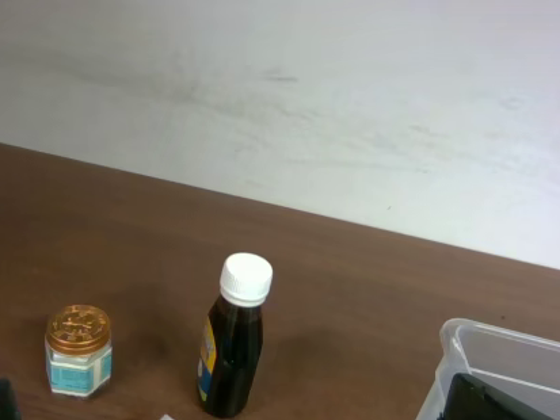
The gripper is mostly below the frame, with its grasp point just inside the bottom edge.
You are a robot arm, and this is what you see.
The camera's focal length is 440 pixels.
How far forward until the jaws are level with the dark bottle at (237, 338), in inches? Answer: 5.7in
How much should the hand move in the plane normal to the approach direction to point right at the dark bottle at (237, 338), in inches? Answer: 0.1in right / 3.8in down
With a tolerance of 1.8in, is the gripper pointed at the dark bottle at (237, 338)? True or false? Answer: false
